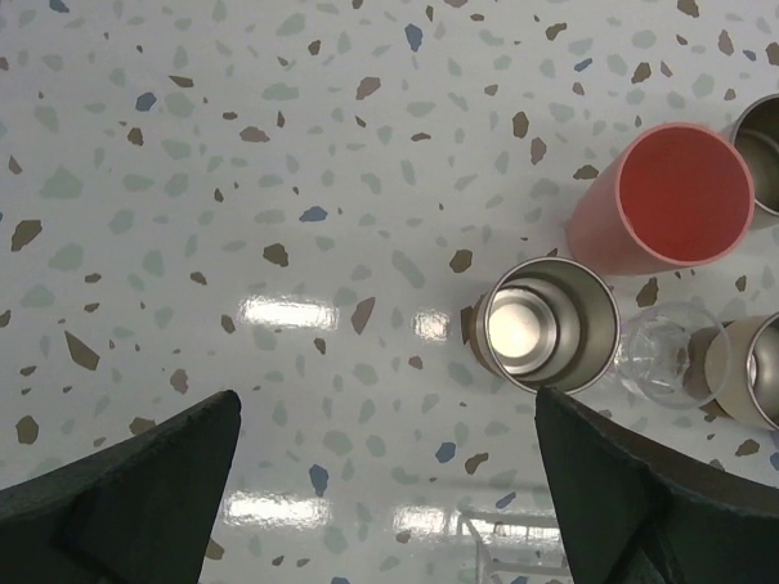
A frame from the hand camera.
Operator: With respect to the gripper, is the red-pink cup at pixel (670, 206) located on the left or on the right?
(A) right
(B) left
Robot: (A)
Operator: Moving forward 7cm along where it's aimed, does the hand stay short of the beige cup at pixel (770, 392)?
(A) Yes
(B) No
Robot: (A)
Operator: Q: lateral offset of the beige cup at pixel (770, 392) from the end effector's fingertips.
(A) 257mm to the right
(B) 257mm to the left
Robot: (A)
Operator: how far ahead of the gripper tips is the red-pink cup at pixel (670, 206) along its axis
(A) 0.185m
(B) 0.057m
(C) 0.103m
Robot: (A)
